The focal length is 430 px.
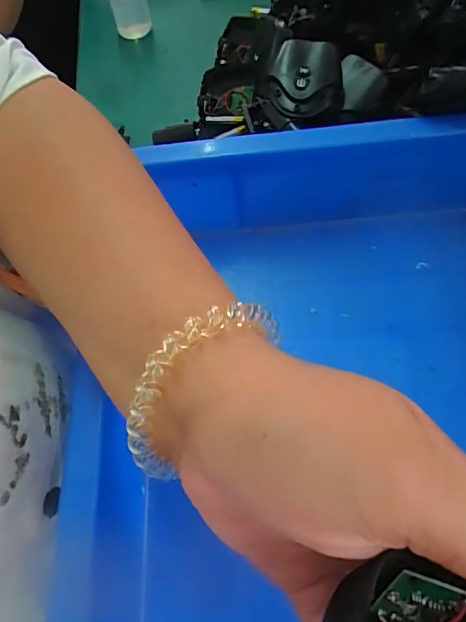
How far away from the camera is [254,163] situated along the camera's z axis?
27.6 cm

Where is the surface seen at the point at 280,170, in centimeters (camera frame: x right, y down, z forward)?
(3.1, -9.3, 28.1)

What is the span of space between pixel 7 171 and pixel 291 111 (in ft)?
0.649

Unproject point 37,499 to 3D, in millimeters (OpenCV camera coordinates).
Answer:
(-84, 81, 188)

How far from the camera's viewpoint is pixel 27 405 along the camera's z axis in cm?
18.9

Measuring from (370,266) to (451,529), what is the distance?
24.1cm

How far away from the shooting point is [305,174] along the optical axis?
11.25 inches

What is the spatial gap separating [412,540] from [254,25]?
42.4cm

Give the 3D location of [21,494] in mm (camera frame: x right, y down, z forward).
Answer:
(-87, 75, 180)

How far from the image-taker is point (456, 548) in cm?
9.5

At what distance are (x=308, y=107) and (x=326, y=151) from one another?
0.157 feet

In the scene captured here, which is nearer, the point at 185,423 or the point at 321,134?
the point at 185,423

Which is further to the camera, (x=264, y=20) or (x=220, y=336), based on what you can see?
(x=264, y=20)

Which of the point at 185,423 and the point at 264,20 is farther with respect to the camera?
the point at 264,20

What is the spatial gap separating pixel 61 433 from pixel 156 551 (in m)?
0.096

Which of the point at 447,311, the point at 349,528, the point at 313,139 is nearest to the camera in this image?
the point at 349,528

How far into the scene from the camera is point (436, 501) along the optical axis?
0.312 ft

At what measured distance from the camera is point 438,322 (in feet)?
0.966

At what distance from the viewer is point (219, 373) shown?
124 millimetres

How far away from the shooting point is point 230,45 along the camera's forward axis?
16.14 inches

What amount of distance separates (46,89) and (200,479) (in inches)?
7.57

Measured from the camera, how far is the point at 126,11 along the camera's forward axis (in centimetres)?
43.4

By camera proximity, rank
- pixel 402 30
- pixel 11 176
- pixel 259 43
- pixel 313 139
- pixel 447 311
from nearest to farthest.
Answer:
pixel 11 176 → pixel 313 139 → pixel 447 311 → pixel 402 30 → pixel 259 43
